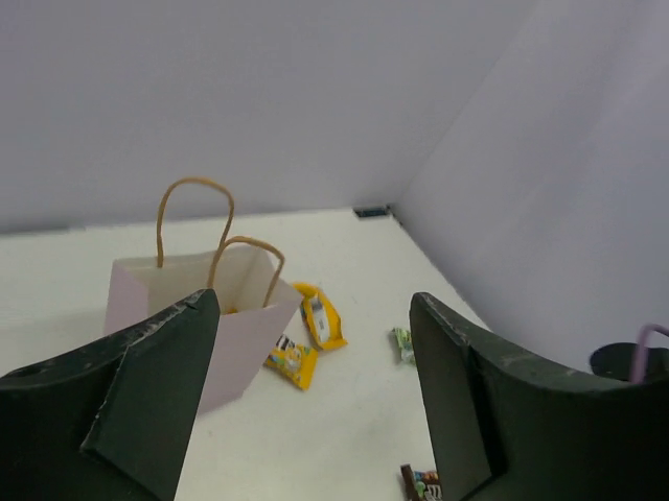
distance camera to the spot at pixel column 435, row 356: 11.5 cm
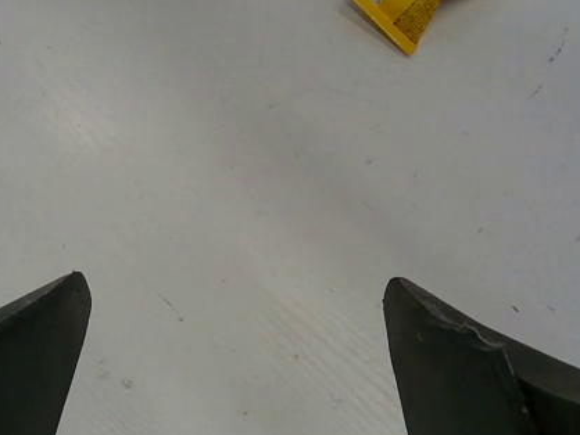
distance camera to the spot at pixel column 3, row 434: 9.8 cm
